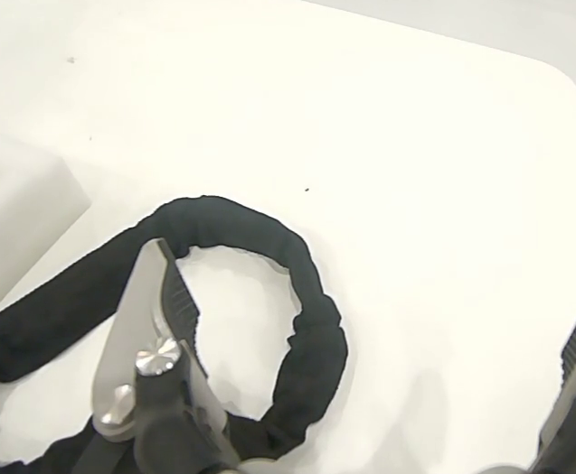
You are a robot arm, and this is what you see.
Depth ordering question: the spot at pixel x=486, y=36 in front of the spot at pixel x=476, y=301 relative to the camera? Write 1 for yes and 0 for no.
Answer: 0
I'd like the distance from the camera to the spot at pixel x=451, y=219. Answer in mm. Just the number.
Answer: 314
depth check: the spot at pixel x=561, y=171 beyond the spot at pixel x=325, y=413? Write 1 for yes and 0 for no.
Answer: 1
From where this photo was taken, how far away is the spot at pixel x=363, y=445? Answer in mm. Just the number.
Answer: 237
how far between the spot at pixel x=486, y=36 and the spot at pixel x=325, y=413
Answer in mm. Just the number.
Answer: 1717
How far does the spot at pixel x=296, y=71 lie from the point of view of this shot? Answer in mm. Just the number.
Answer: 405
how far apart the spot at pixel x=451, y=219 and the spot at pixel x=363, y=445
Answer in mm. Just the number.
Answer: 173
